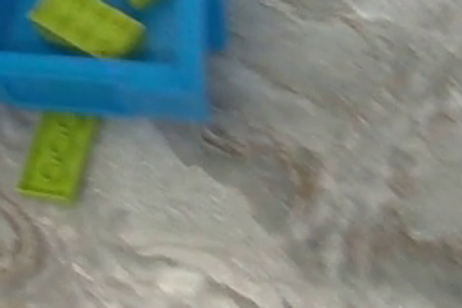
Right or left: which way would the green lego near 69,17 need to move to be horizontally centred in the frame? Right
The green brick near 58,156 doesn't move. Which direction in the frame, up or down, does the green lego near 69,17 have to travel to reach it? Down
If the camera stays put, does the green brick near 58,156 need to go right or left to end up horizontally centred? Right
